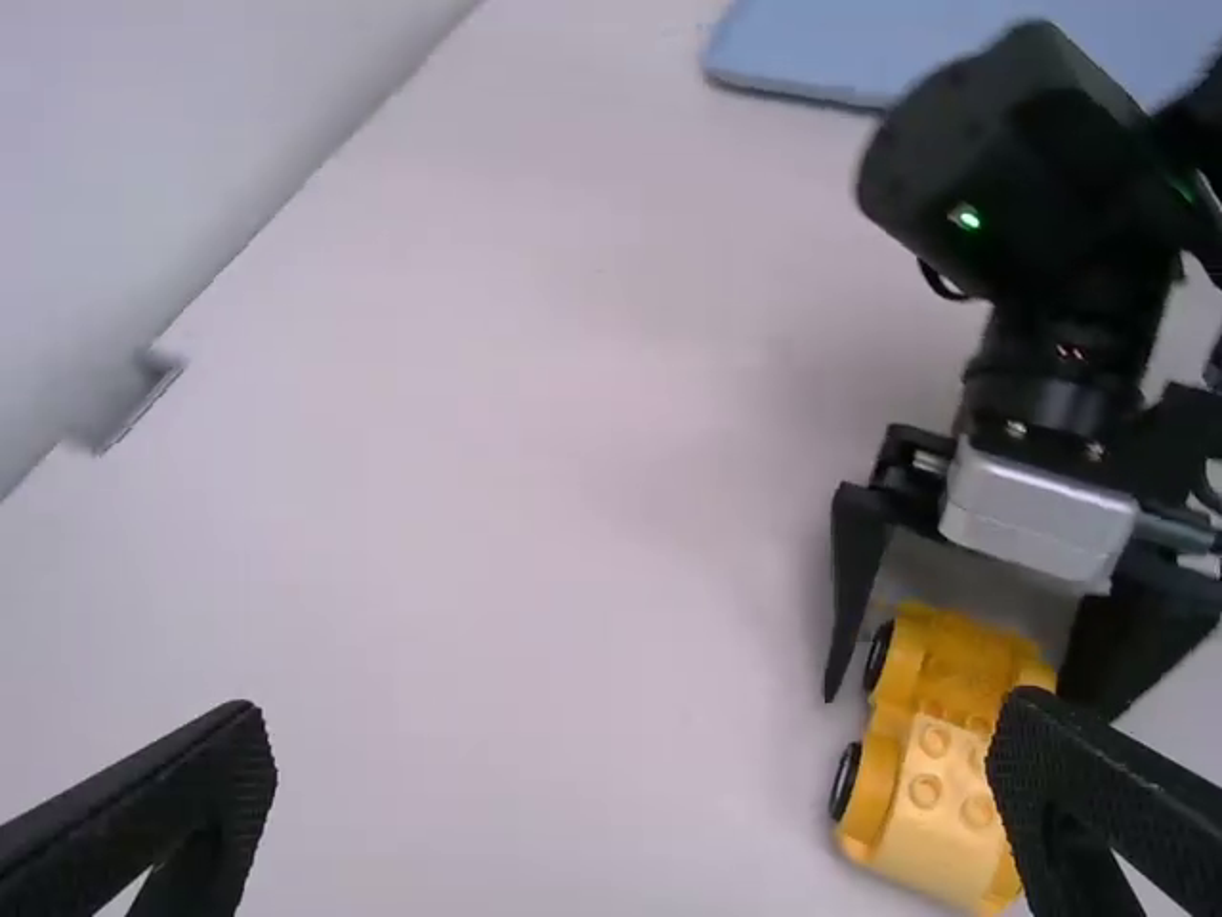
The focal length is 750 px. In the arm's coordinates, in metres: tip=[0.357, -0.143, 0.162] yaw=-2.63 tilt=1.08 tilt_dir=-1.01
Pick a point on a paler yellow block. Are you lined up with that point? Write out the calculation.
Paler yellow block: at (913, 812)
Where the gripper would land if lowered vertically: (690, 895)
Error right in the image ≈ 0.071 m
Error up in the image ≈ 0.018 m
Image right, in the arm's axes = (cos(yaw), sin(yaw)) = (cos(-2.63), sin(-2.63)) = (-0.872, -0.490)
Image up, in the arm's axes = (-sin(yaw), cos(yaw)) = (0.490, -0.872)
Move = error right · image right + error up · image up = 0.071 · (-0.872, -0.490) + 0.018 · (0.490, -0.872) = (-0.053, -0.050) m
New position = tip + move = (0.357, -0.143) + (-0.053, -0.050) = (0.304, -0.193) m
Distance to move = √((-0.053)² + (-0.050)²) = 0.073 m
Lined up (within 0.02 m)? 0.073 ≥ 0.02, so no
